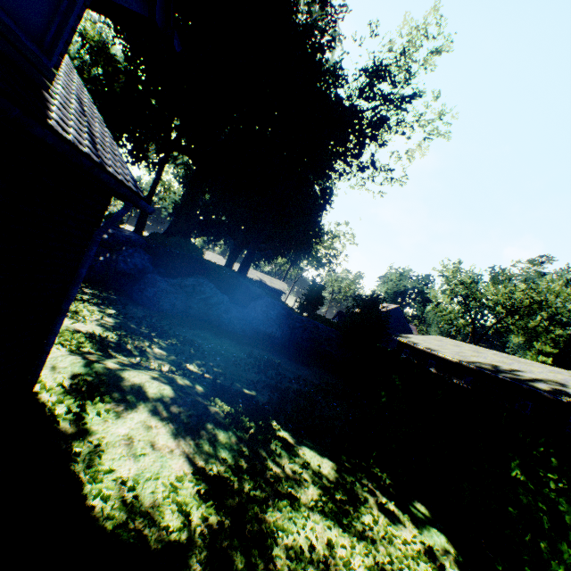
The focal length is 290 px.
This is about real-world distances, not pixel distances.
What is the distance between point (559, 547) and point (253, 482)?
446 cm

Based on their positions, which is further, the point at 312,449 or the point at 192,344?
the point at 192,344

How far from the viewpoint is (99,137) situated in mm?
4191

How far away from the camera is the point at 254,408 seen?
22.7 feet

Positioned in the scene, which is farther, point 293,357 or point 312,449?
point 293,357

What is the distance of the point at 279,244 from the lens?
4984 cm

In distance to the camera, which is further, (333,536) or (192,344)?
(192,344)

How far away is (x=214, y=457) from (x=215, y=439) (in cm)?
39

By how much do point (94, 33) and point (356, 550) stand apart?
30343mm

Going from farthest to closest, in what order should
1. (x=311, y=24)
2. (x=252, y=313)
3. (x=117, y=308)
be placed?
(x=311, y=24)
(x=252, y=313)
(x=117, y=308)

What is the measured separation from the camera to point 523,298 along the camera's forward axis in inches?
1610

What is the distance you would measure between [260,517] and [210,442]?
1424 millimetres

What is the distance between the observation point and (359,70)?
19.2m

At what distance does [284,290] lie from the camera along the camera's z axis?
55.8m

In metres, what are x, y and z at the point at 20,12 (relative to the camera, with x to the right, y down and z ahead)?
(-2.83, -2.91, 3.04)

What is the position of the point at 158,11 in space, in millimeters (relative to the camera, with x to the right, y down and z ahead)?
(-1531, -3303, 3438)

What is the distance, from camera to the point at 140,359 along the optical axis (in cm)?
721

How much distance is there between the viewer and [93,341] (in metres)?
6.73

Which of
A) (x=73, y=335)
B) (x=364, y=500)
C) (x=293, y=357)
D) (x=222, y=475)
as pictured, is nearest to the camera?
(x=222, y=475)

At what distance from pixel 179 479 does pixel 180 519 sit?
511mm

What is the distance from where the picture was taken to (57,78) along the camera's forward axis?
3.73m

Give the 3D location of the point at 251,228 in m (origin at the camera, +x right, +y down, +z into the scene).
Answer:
(-5.27, -8.70, 43.84)

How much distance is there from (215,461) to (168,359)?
14.8 ft
